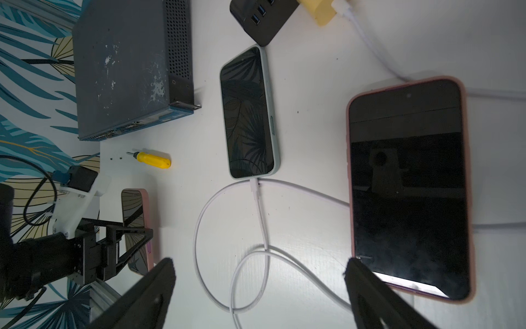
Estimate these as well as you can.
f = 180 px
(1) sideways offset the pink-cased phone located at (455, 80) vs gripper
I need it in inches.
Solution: right by 5.3
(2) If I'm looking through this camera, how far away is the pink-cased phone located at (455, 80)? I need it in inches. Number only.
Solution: 5.0
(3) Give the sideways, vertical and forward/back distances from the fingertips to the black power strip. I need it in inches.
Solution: right by 0.1, up by 5.1 and forward by 6.9
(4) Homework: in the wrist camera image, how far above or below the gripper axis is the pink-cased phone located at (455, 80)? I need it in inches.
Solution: up by 3.1
